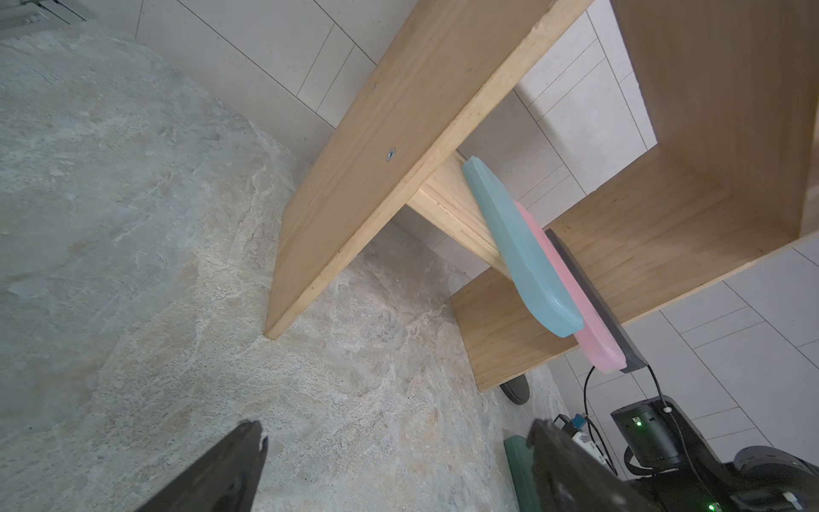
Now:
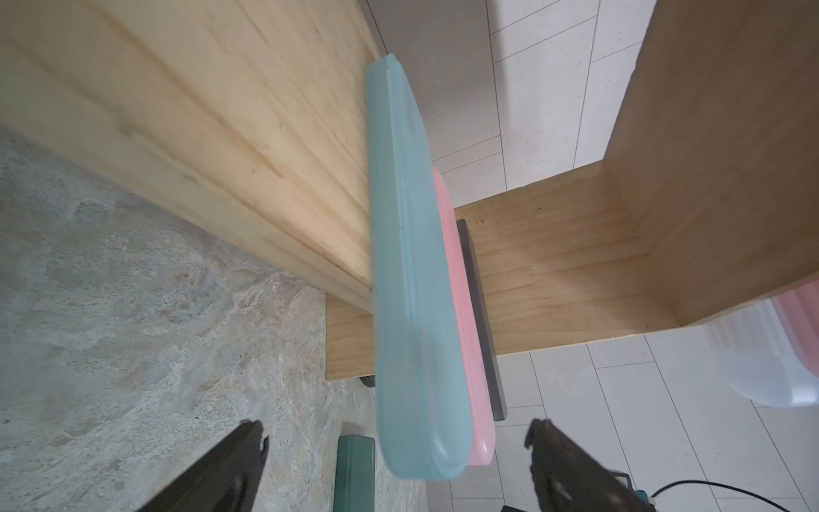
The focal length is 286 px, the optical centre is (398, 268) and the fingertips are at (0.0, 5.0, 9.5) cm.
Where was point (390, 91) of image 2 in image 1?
[478, 171]
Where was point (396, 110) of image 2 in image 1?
[485, 176]
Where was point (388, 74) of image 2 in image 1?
[474, 165]
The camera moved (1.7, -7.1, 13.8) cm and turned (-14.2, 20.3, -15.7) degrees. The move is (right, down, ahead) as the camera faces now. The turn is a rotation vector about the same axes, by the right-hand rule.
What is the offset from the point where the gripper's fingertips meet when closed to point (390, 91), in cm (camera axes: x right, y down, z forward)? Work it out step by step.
Same point in image 1: (478, 171)
Lens distortion: small, but non-square pixels can throw off triangulation
Depth: about 15.8 cm
Right of the camera: about -0.4 cm
Down from the camera: about -9.2 cm
Offset = (right, down, depth) - fingertips = (-0.4, -9.2, 15.8) - (0.0, 5.0, 9.5) = (-0.4, -14.2, 6.3) cm
Would closing now pinch that exact spot? no
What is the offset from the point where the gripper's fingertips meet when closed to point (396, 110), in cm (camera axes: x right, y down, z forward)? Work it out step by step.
Same point in image 1: (485, 176)
Lens distortion: small, but non-square pixels can throw off triangulation
Depth: about 15.3 cm
Right of the camera: about -0.1 cm
Down from the camera: about -7.9 cm
Offset = (right, down, depth) - fingertips = (-0.1, -7.9, 15.3) - (0.0, 5.0, 9.5) = (-0.1, -12.9, 5.8) cm
Would closing now pinch that exact spot? no
